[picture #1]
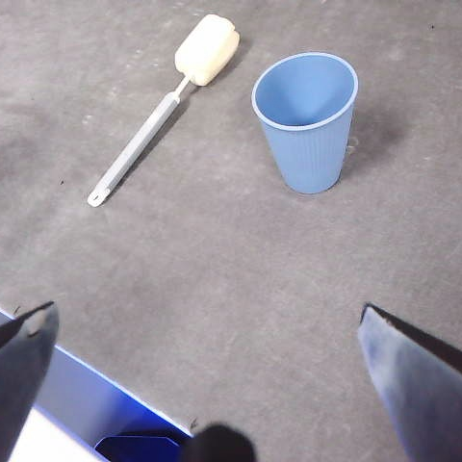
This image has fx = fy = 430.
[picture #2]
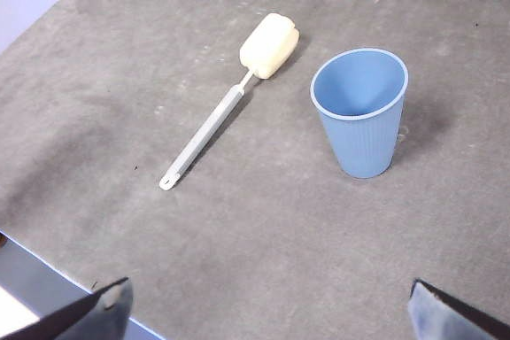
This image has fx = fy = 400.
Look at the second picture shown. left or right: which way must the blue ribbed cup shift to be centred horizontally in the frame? left
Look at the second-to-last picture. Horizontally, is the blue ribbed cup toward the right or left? right
